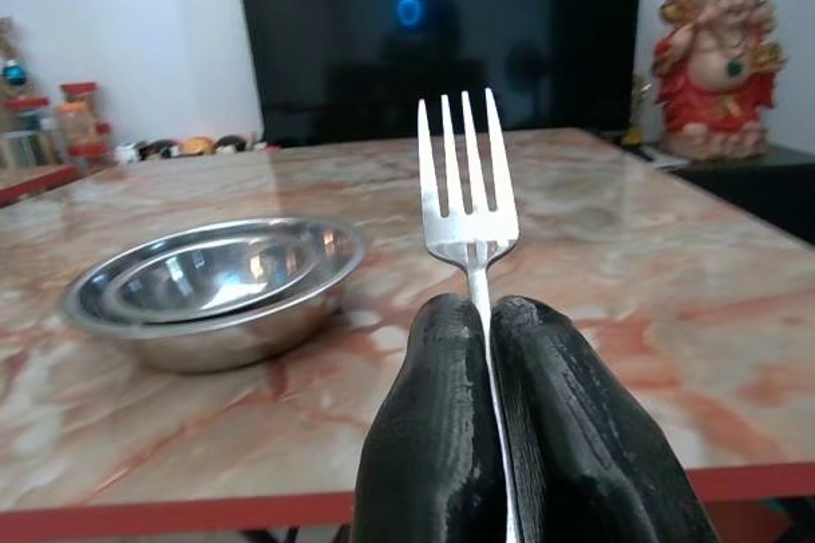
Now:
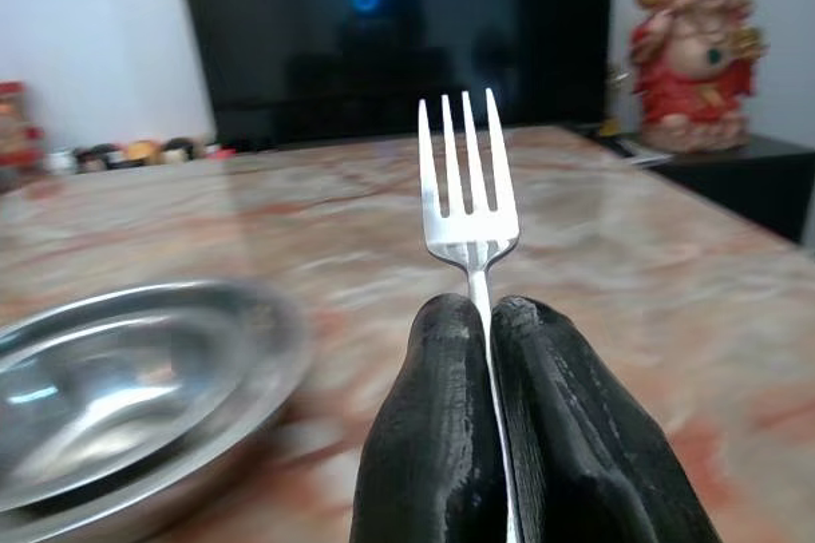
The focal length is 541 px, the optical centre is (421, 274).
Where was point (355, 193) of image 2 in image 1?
[393, 176]
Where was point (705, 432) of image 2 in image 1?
[646, 323]
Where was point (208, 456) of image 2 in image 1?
[305, 296]
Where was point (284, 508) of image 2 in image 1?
[346, 352]
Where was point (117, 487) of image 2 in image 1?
[249, 312]
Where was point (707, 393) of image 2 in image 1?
[654, 304]
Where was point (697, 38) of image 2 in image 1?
[719, 51]
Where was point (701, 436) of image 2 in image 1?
[642, 325]
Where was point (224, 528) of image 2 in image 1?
[306, 360]
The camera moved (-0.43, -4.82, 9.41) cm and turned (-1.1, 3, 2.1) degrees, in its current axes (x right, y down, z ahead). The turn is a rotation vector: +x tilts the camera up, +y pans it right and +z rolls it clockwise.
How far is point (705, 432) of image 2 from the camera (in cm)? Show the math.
In image 1: (646, 323)
Lens distortion: small
With the camera's turn undone = (646, 323) rotated by (1.1, -3, -2.1) degrees = (615, 304)
Shift in y = 304 - 432 = -128 px
Pixels from centre = 304 - 274 = 30 px
Depth = (focal length × move down - pixels from centre × move ahead) / shift = (541 × (-4.82) - 30 × 9.41) / (-128) = (-2607.62 - 282.3) / (-128) = -2889.92 / (-128) = 22.6 cm
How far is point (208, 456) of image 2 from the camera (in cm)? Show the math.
In image 1: (305, 296)
Lens distortion: small
With the camera's turn undone = (305, 296) rotated by (1.1, -3, -2.1) degrees = (276, 291)
Shift in y = 291 - 456 = -165 px
Pixels from centre = 291 - 274 = 17 px
Depth = (focal length × move down - pixels from centre × move ahead) / shift = (541 × (-4.82) - 17 × 9.41) / (-165) = (-2607.62 - 159.97) / (-165) = -2767.59 / (-165) = 16.8 cm
